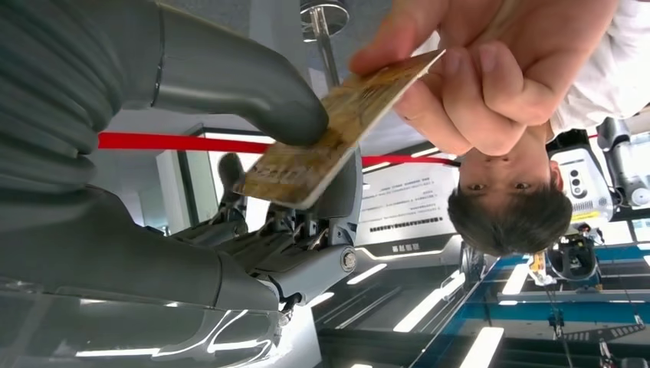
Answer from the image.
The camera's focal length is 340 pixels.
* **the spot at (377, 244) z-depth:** 8072 mm.
